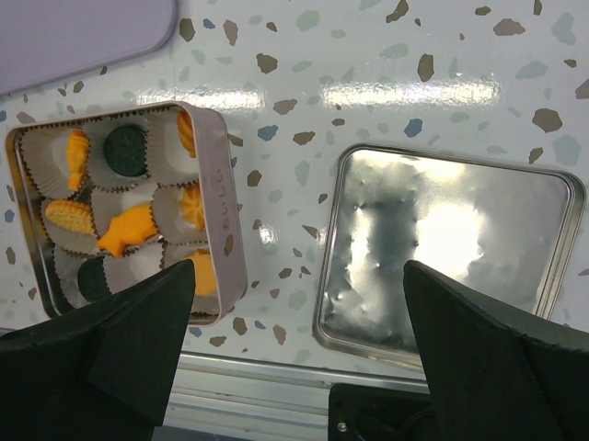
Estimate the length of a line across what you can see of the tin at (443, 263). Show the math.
Actual size ≈ 19.3 cm
Opposite edges: (325, 246), (561, 280)
Size in the image = √((561 − 325)² + (280 − 246)²) = 238 px
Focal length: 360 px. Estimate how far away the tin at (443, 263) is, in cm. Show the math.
Distance from the camera = focal length × actual size / size in the image = 360 × 19.3 / 238 = 29.2 cm
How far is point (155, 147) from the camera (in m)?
0.308
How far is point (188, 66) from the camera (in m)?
0.315
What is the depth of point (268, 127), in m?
0.311
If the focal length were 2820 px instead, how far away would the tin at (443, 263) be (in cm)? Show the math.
Distance from the camera = focal length × actual size / size in the image = 2820 × 19.3 / 238 = 228.7 cm
